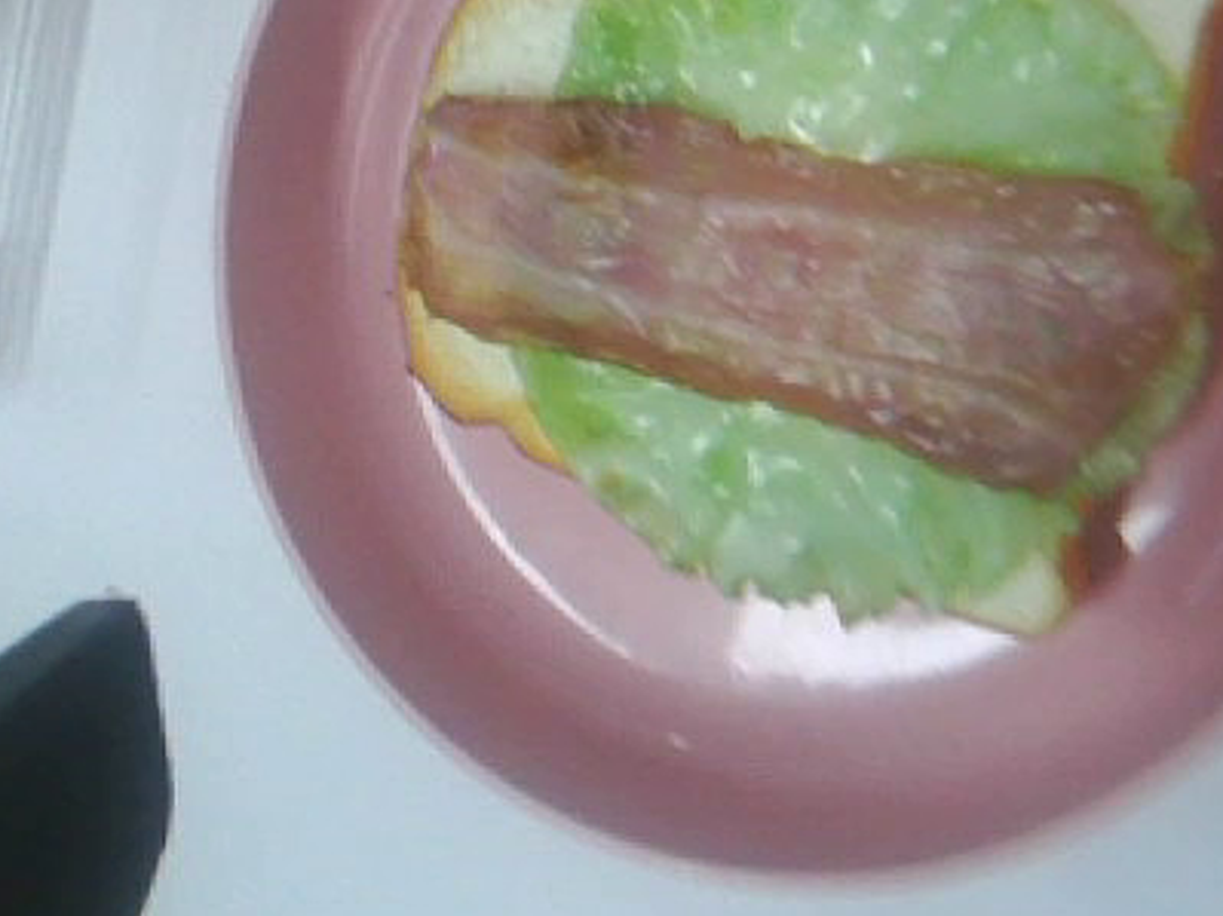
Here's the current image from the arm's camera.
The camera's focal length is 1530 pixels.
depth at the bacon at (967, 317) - 22.9cm
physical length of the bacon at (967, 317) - 13.0cm
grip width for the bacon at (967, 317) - 4.0cm
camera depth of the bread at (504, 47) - 26.4cm
